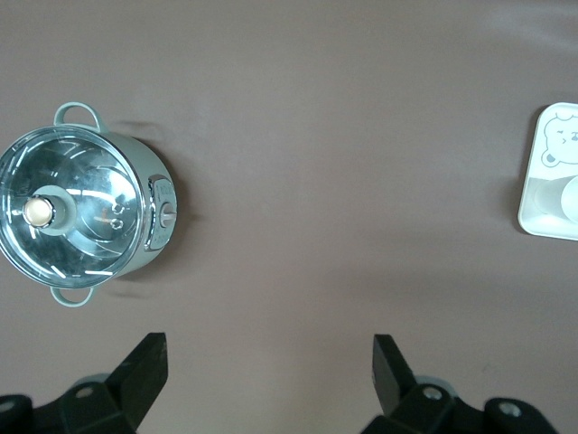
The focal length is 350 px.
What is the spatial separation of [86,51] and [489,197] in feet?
2.487

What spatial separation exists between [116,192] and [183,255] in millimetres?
161

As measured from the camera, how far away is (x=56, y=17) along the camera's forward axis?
0.617m

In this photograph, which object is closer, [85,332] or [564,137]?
[564,137]

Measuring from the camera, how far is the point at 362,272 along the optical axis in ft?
2.063

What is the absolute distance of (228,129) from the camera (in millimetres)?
619

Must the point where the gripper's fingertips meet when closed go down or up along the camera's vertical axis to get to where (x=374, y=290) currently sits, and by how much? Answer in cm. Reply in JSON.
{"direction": "down", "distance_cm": 6.3}

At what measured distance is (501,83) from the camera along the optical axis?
1.913 feet

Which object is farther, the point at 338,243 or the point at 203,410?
the point at 203,410

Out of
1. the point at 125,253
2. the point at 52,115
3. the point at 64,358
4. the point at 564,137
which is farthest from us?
the point at 64,358

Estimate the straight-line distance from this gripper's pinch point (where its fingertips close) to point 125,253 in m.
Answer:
0.429

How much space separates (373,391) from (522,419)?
0.624m

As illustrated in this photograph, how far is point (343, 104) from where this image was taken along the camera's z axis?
0.602m

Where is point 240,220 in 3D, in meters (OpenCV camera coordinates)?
(-0.092, -0.001, 0.634)

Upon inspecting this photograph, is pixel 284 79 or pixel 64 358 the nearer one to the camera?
pixel 284 79

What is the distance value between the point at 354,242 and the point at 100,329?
51.3cm

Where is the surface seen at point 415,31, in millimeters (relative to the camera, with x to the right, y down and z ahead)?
(208, -318, 583)

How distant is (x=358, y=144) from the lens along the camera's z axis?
0.608 meters

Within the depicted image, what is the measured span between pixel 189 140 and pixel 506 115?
54.9 cm

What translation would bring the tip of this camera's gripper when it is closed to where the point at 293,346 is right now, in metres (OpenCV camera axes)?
(0.014, 0.172, 0.486)

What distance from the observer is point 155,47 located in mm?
612

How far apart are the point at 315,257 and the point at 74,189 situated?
0.421 metres

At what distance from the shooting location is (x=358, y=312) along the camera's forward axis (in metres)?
0.637

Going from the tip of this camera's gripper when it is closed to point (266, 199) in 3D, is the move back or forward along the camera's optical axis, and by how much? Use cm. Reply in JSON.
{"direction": "forward", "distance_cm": 46.3}

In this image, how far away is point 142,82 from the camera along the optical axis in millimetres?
620

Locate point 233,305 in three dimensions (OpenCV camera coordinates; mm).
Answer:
(-108, 156, 650)

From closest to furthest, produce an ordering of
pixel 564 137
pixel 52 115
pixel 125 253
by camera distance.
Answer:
pixel 125 253
pixel 564 137
pixel 52 115
